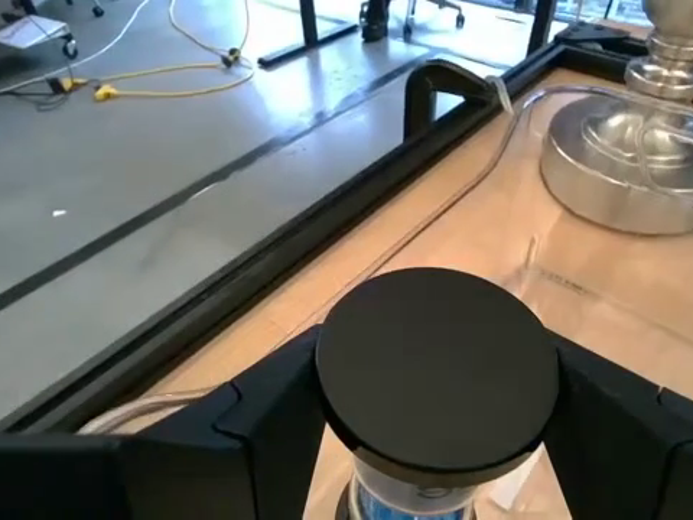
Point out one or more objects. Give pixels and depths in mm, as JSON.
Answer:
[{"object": "tray wall", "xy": [524, 275], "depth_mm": 266}, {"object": "black cap", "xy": [436, 374], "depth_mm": 83}]

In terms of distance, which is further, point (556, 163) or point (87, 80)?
point (87, 80)

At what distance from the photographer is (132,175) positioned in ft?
6.231

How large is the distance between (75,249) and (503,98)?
5.277 feet

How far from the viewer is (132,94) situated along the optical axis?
7.867 ft

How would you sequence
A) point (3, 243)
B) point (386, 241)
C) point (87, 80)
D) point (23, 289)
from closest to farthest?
point (386, 241) < point (23, 289) < point (3, 243) < point (87, 80)

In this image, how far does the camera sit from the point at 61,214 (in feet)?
5.726

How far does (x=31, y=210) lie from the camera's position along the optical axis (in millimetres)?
1774

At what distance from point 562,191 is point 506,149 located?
7.2cm

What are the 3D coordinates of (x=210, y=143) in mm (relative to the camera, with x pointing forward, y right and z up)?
(2048, -577, 496)

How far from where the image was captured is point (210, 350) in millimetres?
243

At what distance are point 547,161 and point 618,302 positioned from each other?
0.382ft

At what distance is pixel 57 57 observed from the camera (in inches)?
106.09

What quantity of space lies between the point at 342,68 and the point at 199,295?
2.540 meters

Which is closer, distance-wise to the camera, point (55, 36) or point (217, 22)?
point (55, 36)

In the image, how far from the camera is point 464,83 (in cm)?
38.2

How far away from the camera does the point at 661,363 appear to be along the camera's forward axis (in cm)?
21.9

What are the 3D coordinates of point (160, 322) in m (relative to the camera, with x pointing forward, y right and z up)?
(0.239, -0.091, -0.031)
